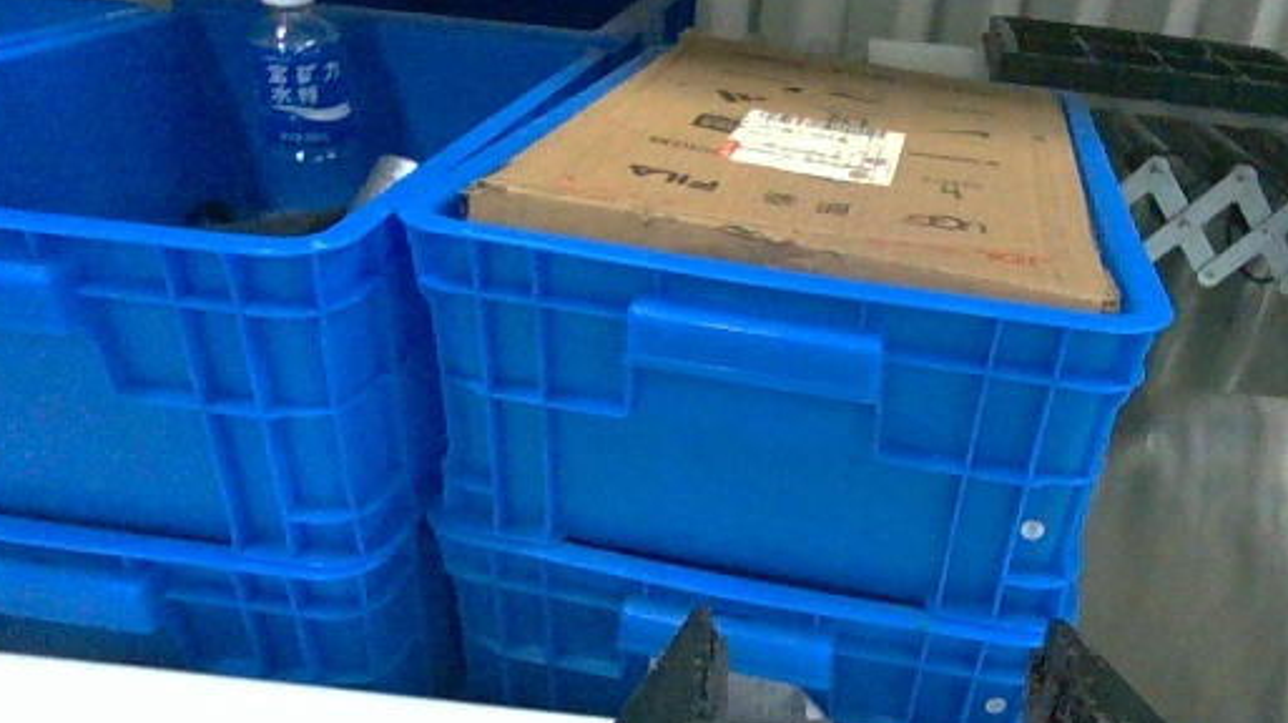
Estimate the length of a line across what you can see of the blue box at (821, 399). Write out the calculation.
Actual size ≈ 30.9 cm
Edge pixels: (450, 453), (1146, 352)
Apparent size = √((1146 − 450)² + (453 − 352)²) = 703 px
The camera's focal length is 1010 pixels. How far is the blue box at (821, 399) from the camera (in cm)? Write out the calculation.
Depth = focal length × actual size ÷ apparent size = 1010 × 30.9 ÷ 703 = 44.4 cm
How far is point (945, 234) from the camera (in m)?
0.484
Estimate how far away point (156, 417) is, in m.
0.428
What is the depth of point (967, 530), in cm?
44.6
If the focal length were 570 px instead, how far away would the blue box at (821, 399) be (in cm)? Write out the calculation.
Depth = focal length × actual size ÷ apparent size = 570 × 30.9 ÷ 703 = 25.1 cm
